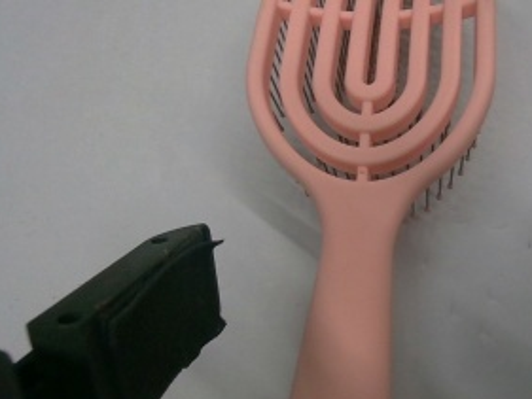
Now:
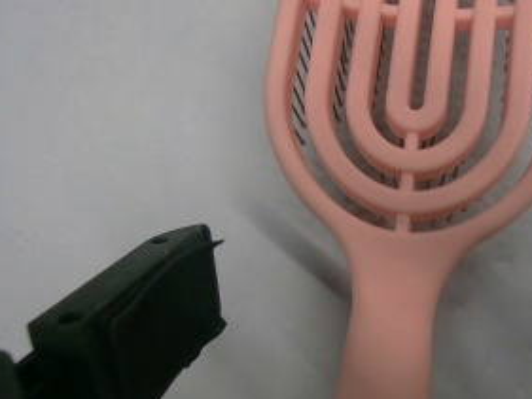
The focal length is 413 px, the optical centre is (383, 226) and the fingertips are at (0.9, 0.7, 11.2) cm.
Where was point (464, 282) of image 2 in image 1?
[427, 241]
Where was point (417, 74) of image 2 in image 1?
[370, 60]
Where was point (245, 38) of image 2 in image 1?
[235, 60]
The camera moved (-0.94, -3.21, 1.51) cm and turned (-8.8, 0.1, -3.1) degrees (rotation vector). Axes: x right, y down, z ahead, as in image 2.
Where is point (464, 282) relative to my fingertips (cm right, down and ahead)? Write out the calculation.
Match in image 1: (427, 241)
Lens distortion: small
With the camera's turn undone = (427, 241) rotated by (8.8, -0.1, 3.1) degrees = (427, 180)
Parallax in y = 180 - 282 = -102 px
Pixels from centre = 180 - 226 = -46 px
Depth = (focal length × move down - pixels from centre × move ahead) / parallax = (413 × (-3.21) - (-46) × 1.51) / (-102) = (-1325.73 - (-69.46)) / (-102) = -1256.27 / (-102) = 12.3 cm
Right of the camera = (x - centre x) × depth / focal length = (464 - 383) × 12.3 / 413 = 2.4 cm
Down from the camera = (y - centre y) × depth / focal length = (282 - 226) × 12.3 / 413 = 1.7 cm
From the fingertips = (right, down, depth) - fingertips = (2.4, 1.7, 12.3) - (0.9, 0.7, 11.2) = (1.5, 1.0, 1.1) cm
Between the fingers? maybe
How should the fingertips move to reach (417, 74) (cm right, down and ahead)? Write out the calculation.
Match in image 1: (370, 60)
Lens distortion: small
With the camera's turn undone = (370, 60) rotated by (8.8, -0.1, 3.1) degrees = (380, -20)
Parallax in y = -20 - 74 = -94 px
Pixels from centre = -20 - 226 = -246 px
Depth = (focal length × move down - pixels from centre × move ahead) / parallax = (413 × (-3.21) - (-246) × 1.51) / (-94) = (-1325.73 - (-371.46)) / (-94) = -954.27 / (-94) = 10.2 cm
Right of the camera = (x - centre x) × depth / focal length = (417 - 383) × 10.2 / 413 = 0.8 cm
Down from the camera = (y - centre y) × depth / focal length = (74 - 226) × 10.2 / 413 = -3.8 cm
From the fingertips = (right, down, depth) - fingertips = (0.8, -3.8, 10.2) - (0.9, 0.7, 11.2) = (-0.1, -4.5, -1.0) cm
Between the fingers? no
